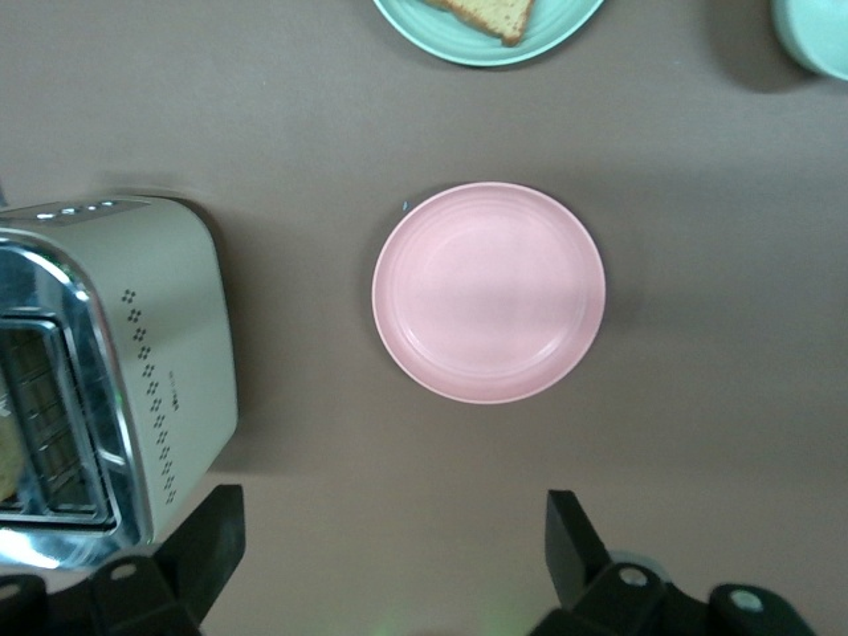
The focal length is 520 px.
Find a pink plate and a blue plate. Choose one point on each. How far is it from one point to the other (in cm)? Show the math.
Pink plate: at (486, 292), depth ≈ 46.1 cm
Blue plate: at (428, 27), depth ≈ 38.1 cm
Gap across the image ≈ 20.1 cm
Depth gap = 46.1 − 38.1 = 8.0 cm
Total distance = √(gap across the image² + depth gap²) = √(20.1² + 8.0²) = 21.6 cm
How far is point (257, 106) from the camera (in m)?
0.418
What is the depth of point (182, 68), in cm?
41.1
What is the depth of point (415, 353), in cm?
47.5
